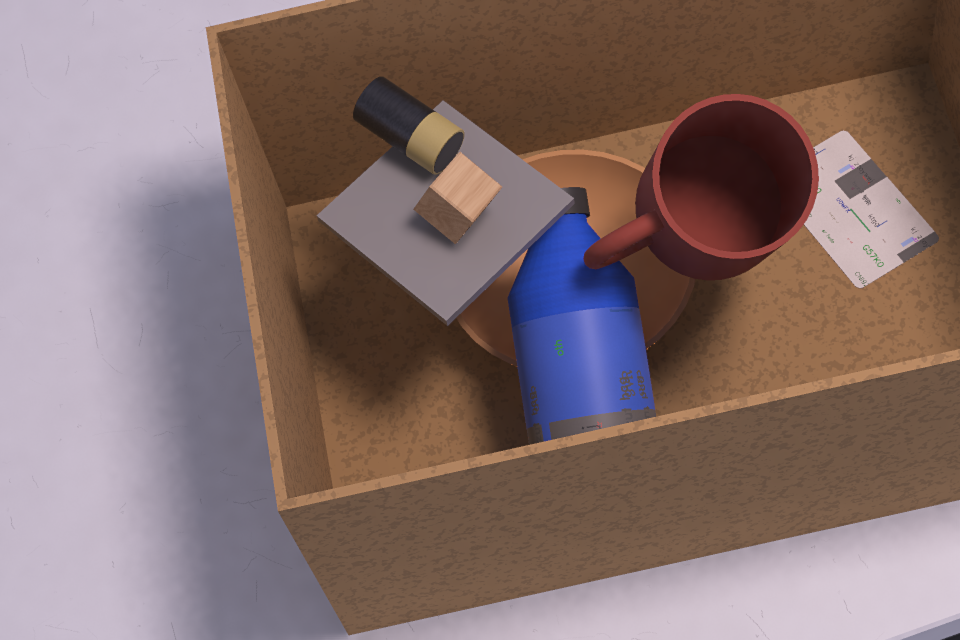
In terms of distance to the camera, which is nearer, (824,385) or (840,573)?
(824,385)

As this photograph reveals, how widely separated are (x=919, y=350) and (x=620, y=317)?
0.587ft

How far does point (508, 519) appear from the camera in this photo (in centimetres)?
85.8

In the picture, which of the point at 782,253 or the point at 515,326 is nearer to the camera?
the point at 515,326

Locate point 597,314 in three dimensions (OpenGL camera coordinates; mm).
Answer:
(56, 3, -903)

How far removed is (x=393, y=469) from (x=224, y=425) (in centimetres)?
9.8

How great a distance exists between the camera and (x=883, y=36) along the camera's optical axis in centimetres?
103.3

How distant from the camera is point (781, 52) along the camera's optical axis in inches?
40.47

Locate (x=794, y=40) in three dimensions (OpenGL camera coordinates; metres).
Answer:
(0.170, 0.151, -1.020)

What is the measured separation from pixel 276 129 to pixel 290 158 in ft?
0.097

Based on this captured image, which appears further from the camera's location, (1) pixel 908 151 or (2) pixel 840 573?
(1) pixel 908 151

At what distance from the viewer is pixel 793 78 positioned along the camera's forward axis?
3.452 feet

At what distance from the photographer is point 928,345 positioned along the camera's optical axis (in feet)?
3.231

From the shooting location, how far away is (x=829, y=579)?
3.072 feet

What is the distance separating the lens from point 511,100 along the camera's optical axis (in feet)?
3.344

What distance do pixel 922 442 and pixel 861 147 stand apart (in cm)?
23.0

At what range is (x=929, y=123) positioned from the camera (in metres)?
1.046

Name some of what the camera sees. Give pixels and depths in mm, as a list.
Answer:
- bottle (577, 335): 900 mm
- mug (719, 190): 938 mm
